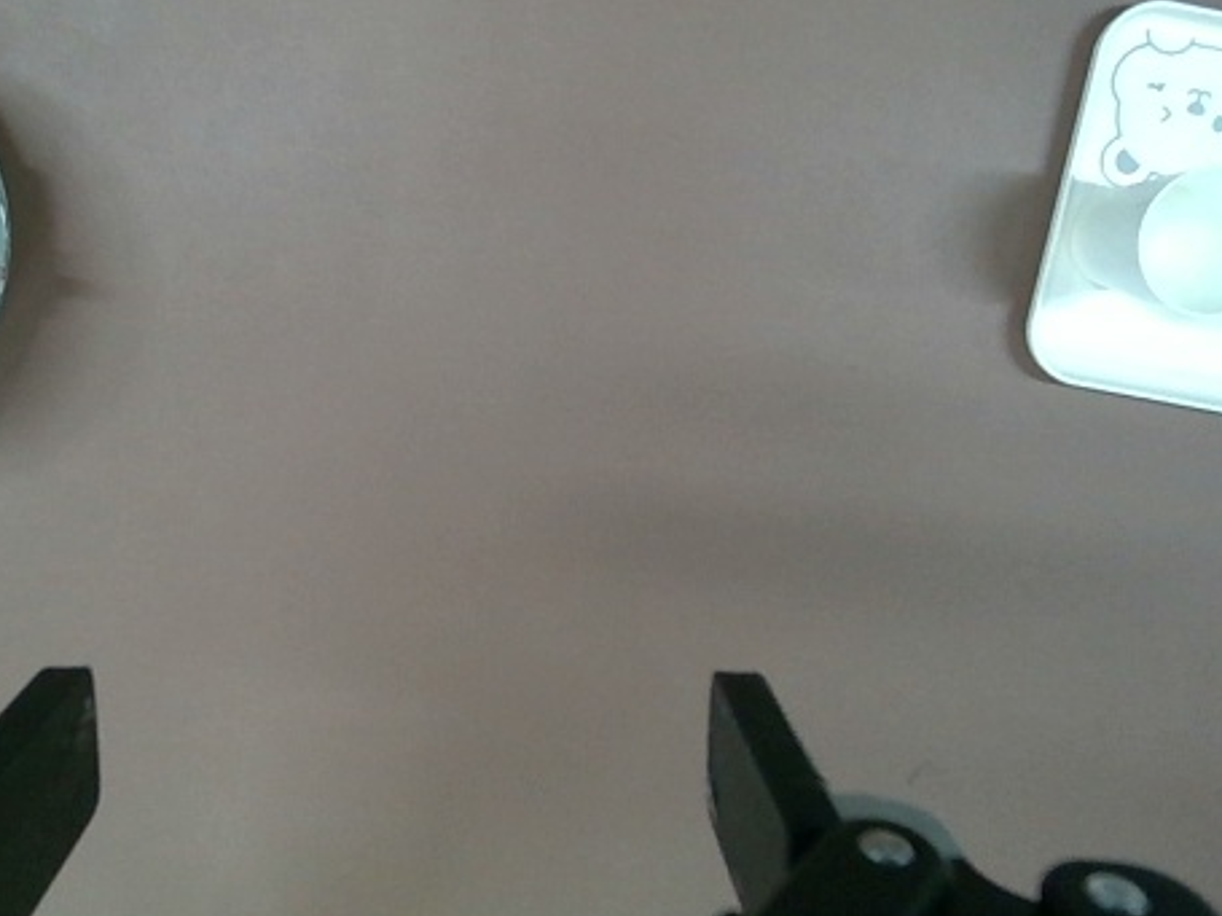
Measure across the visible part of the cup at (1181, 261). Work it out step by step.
Real span ≈ 7.1 cm
Endpoints: (1181, 175), (1181, 312)
Span in pixels = 312 - 175 = 137 px
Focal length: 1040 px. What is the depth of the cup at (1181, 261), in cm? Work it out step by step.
Distance = focal length · real span / span in pixels = 1040 · 7.1 / 137 = 53.9 cm
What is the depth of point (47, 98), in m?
0.604
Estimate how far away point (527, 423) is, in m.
0.620
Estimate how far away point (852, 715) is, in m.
0.636
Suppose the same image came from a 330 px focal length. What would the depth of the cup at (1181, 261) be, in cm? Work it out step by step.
Distance = focal length · real span / span in pixels = 330 · 7.1 / 137 = 17.1 cm
